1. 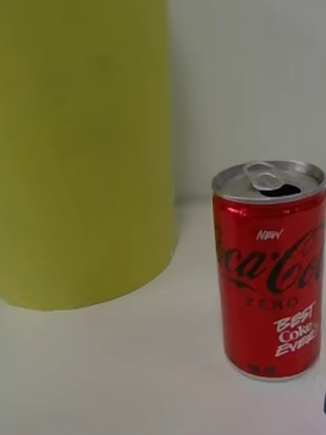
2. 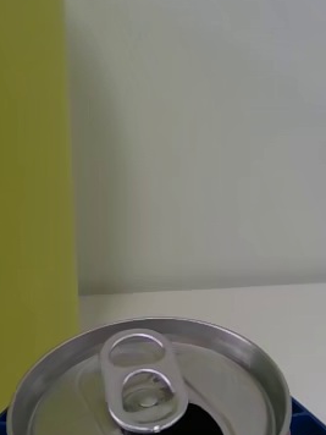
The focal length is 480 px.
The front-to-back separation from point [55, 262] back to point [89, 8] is 0.07 m.
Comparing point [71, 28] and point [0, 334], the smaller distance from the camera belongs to point [0, 334].
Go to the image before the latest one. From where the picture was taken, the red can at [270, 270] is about 0.22 m away.
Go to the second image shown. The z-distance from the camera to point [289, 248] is 0.35 m.
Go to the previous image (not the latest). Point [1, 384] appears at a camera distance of 0.27 m.
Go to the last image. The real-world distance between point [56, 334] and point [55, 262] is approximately 0.04 m.
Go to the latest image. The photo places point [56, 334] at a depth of 0.22 m.
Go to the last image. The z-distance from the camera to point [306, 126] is 0.32 m.
